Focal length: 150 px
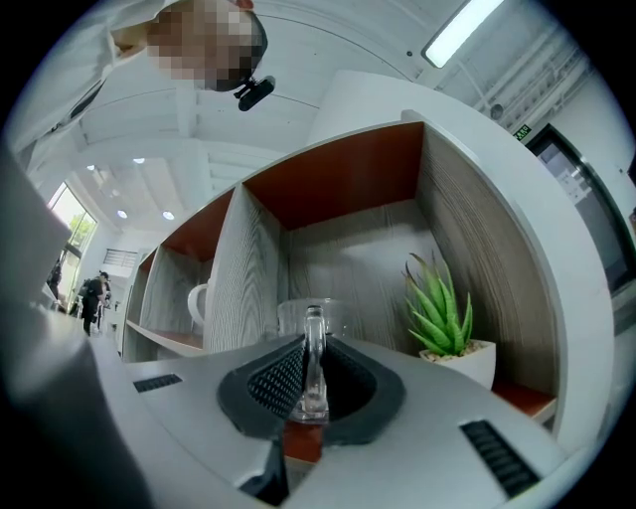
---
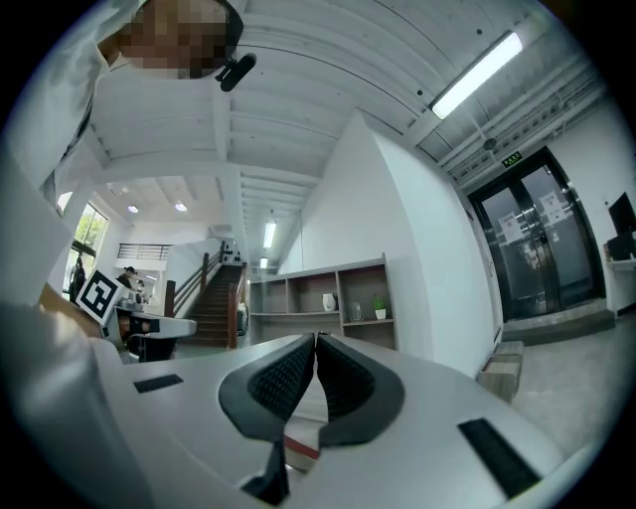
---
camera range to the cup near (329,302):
79.1 cm
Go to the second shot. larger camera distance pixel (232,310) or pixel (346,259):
pixel (232,310)
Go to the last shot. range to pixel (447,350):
55.8 cm
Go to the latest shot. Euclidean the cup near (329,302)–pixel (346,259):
56.8 cm
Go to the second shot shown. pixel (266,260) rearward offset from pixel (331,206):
305.8 cm
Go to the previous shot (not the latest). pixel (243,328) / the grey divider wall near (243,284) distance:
4.9 cm
